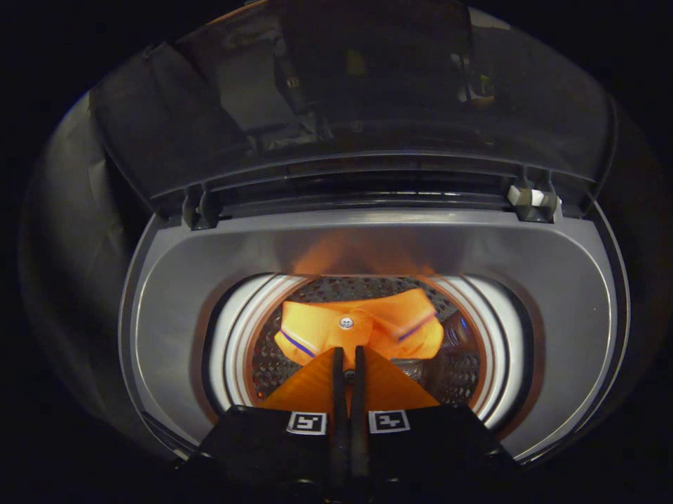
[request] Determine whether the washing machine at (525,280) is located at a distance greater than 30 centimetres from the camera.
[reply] No.
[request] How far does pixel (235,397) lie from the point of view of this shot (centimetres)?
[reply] 15.4 centimetres.
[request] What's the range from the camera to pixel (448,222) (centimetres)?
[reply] 10.9 centimetres.
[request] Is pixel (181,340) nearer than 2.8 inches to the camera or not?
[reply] No.
